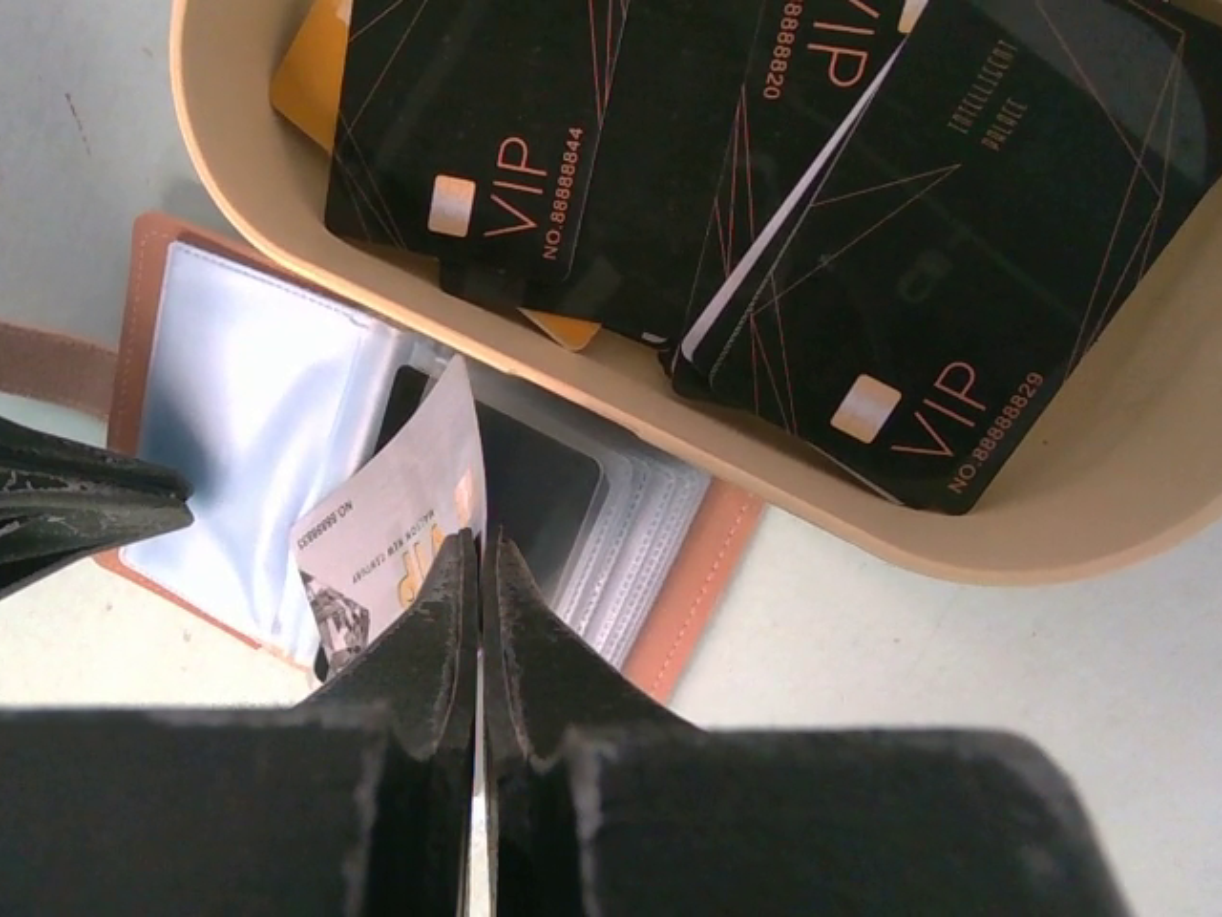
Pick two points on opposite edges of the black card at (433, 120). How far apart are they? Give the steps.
True size: about 5.3 cm
Opposite edges: (340, 107), (597, 144)
Size in the image = sqrt((597 - 340)^2 + (144 - 107)^2) = 260 px
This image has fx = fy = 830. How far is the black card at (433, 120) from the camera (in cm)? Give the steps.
Depth = focal length * true size / size in the image = 830 * 5.3 / 260 = 16.9 cm
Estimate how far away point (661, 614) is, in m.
0.188
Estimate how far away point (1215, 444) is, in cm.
12.4
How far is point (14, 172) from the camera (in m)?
0.213
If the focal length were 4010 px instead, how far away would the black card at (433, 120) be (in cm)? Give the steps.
Depth = focal length * true size / size in the image = 4010 * 5.3 / 260 = 81.7 cm
